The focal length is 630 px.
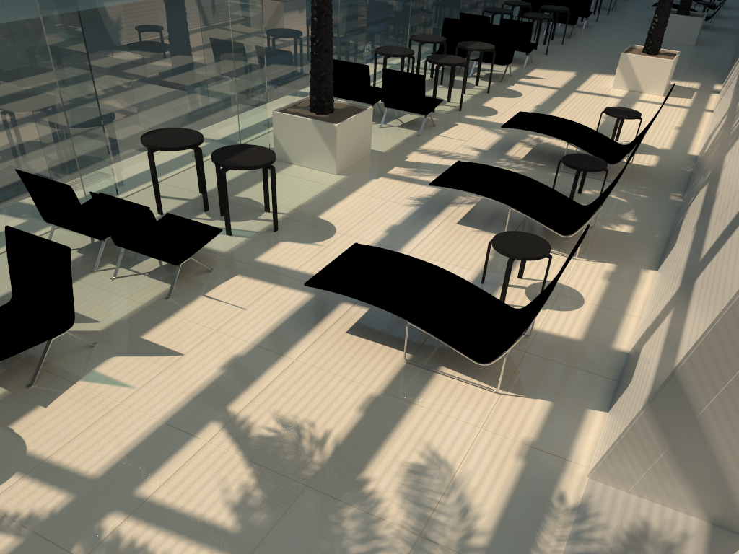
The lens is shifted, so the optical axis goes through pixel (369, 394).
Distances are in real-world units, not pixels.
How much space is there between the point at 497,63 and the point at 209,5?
701 centimetres

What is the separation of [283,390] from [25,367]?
81.3 inches

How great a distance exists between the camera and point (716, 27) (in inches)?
753

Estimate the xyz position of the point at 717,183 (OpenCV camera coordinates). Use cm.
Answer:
(334, -202, 604)

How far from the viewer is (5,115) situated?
5928 millimetres

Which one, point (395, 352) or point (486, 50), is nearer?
point (395, 352)

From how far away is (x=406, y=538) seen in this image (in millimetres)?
3882

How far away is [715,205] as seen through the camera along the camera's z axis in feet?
17.8

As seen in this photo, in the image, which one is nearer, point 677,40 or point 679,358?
point 679,358

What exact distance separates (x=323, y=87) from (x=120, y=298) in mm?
4311

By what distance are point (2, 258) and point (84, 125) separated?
1596 millimetres

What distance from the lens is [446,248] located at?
6927 millimetres

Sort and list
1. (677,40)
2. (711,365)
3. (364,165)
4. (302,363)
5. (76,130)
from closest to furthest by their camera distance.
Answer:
(711,365) → (302,363) → (76,130) → (364,165) → (677,40)

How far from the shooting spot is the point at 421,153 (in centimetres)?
925

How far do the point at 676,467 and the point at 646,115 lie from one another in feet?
31.8

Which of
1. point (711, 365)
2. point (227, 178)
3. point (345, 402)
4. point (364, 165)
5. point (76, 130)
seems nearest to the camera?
point (711, 365)

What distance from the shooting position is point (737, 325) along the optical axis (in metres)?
3.32

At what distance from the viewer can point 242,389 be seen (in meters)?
4.91

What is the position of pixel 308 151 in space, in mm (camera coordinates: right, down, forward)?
(-817, -3255, 8426)

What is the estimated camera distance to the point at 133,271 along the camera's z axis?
622 centimetres

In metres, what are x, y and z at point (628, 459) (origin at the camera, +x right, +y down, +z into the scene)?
(1.69, 0.43, 4.11)

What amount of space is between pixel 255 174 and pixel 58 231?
267cm

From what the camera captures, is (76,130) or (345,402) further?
(76,130)
